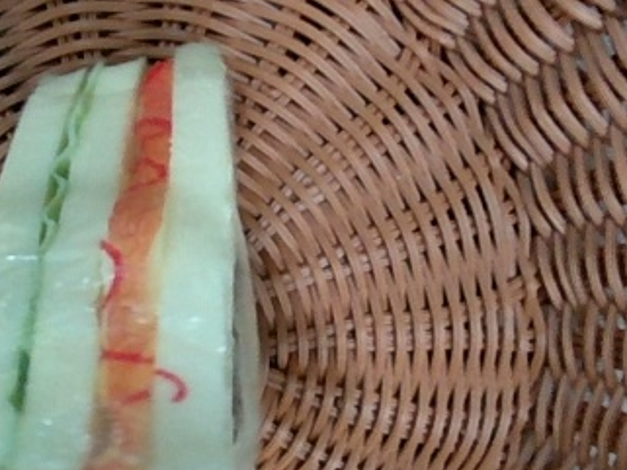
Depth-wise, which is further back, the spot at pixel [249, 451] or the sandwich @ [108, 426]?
The spot at pixel [249, 451]
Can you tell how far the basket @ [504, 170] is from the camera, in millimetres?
Approx. 201 mm
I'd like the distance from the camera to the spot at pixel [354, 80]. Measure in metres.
Approx. 0.197 m
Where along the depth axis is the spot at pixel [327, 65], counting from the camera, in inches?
Approx. 7.7 in
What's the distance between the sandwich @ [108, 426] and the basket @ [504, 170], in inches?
Approx. 4.9 in
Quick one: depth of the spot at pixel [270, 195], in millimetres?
Approx. 200 mm
